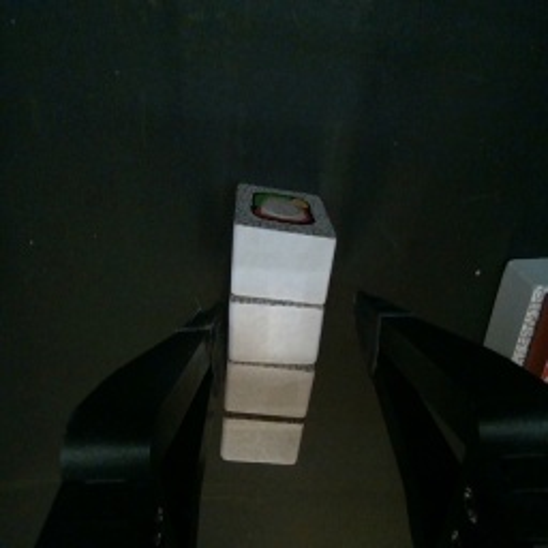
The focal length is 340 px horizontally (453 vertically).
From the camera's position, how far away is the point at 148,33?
0.13 meters

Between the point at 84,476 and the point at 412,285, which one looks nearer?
the point at 84,476

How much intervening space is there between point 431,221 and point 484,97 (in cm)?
4.4

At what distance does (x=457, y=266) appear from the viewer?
0.542 feet

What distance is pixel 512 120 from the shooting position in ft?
0.47

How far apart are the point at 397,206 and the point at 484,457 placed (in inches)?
3.90

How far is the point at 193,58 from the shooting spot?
0.13 m

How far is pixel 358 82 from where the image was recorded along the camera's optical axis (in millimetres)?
137

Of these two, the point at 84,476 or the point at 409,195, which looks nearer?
the point at 84,476

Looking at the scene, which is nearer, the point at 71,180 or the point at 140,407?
the point at 140,407

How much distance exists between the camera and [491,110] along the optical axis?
0.14 m

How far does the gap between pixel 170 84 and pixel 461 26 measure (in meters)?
0.12

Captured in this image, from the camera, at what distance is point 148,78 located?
13.5cm

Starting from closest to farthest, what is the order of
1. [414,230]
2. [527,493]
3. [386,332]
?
[527,493] < [386,332] < [414,230]

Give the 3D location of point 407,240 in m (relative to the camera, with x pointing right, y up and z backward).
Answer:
(0.064, 0.012, -0.161)

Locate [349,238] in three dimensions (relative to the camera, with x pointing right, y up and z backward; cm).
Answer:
(3.6, 1.3, -16.0)

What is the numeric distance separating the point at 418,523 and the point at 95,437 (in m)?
0.09

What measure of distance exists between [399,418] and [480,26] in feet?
0.39

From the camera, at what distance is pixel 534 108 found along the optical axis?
0.462ft

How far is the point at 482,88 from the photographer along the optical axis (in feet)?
0.45

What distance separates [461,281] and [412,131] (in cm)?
6.5

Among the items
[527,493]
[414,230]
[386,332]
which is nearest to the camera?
[527,493]

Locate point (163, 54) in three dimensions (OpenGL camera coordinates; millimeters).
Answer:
(-44, 66, -133)
